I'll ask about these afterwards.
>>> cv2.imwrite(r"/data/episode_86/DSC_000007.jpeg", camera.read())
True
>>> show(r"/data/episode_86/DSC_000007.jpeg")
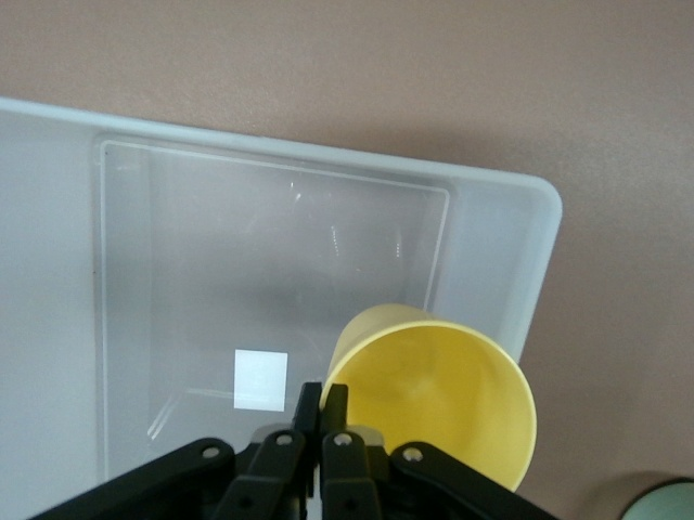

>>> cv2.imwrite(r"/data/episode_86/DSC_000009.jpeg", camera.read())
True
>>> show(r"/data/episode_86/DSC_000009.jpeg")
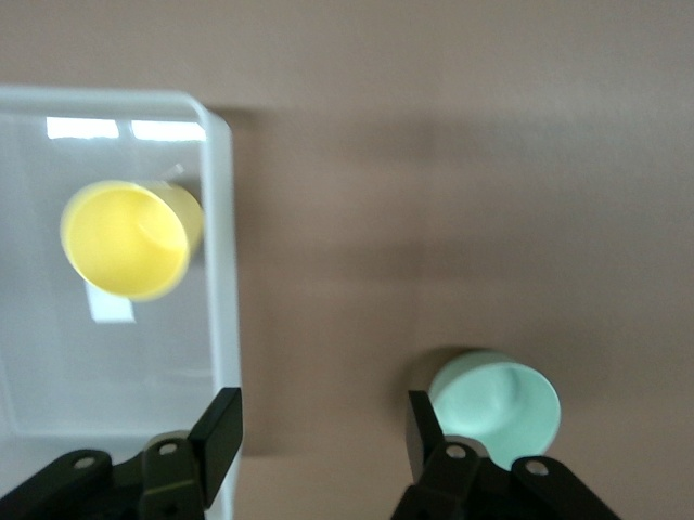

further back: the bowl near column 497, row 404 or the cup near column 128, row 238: The bowl
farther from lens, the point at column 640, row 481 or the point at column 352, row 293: The point at column 640, row 481
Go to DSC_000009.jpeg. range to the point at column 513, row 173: 351 millimetres
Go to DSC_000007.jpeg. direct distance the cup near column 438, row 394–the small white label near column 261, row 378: 130 millimetres
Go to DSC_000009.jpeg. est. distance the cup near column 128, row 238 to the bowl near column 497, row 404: 365 millimetres
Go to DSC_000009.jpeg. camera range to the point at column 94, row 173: 334 millimetres
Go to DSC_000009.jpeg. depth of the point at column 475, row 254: 370 millimetres
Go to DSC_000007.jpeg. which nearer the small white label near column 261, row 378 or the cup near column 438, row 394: The cup
